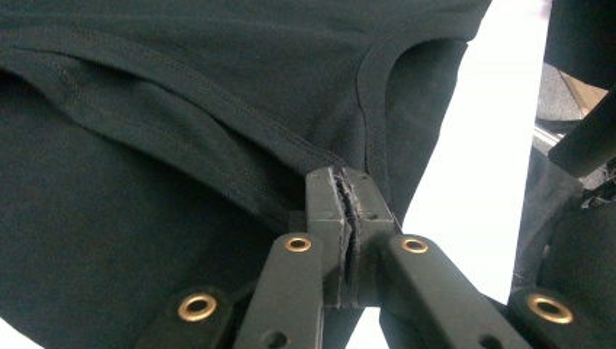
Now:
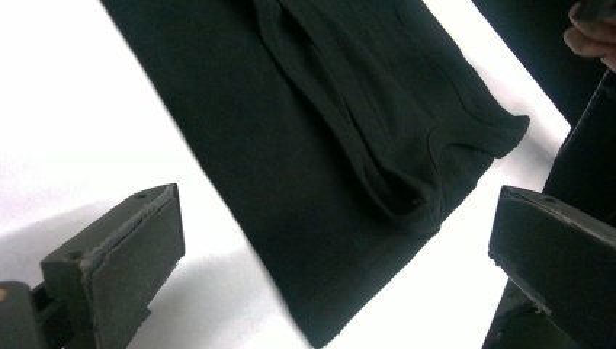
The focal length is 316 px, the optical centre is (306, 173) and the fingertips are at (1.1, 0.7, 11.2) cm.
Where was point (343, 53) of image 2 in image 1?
[193, 62]
